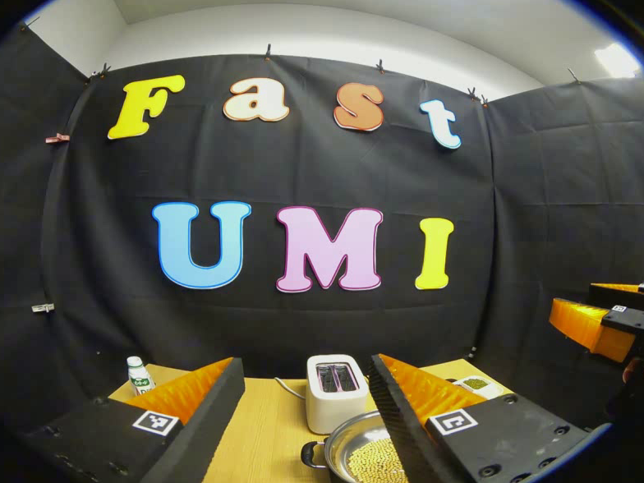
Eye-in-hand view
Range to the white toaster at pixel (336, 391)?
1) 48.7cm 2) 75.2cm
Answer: 1) 48.7cm
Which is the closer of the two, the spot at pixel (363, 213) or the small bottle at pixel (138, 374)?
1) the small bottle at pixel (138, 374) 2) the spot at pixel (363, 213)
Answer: 1) the small bottle at pixel (138, 374)
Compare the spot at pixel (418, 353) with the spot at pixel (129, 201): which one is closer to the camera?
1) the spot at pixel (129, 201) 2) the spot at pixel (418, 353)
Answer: 1) the spot at pixel (129, 201)
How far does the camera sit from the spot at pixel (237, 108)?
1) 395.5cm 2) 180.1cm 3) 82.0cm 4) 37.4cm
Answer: 3) 82.0cm
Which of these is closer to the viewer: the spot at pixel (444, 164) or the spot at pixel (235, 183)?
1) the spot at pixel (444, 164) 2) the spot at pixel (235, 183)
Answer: 2) the spot at pixel (235, 183)
